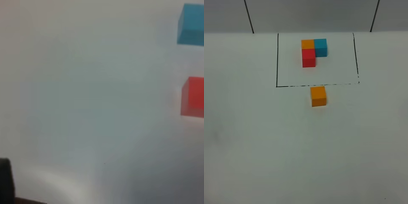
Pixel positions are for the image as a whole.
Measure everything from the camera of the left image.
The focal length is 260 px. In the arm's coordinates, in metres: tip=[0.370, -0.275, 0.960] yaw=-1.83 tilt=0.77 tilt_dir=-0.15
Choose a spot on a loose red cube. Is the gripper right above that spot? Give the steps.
Loose red cube: pixel (202, 96)
Spot straight below the gripper: (115, 188)
Error right in the image: about 0.105 m
Error up in the image: about 0.099 m
Image right, in the arm's axes = (cos(yaw), sin(yaw)) = (cos(-1.83), sin(-1.83)) = (-0.256, -0.967)
Image up, in the arm's axes = (-sin(yaw), cos(yaw)) = (0.967, -0.256)
Move = error right * image right + error up * image up = 0.105 * (-0.256, -0.967) + 0.099 * (0.967, -0.256) = (0.069, -0.127) m
Goal = tip + move = (0.370, -0.275) + (0.069, -0.127) = (0.439, -0.402) m
Distance to move = sqrt(0.069^2 + (-0.127)^2) = 0.145 m
Lined up (within 0.02 m)? 0.145 >= 0.02, so no
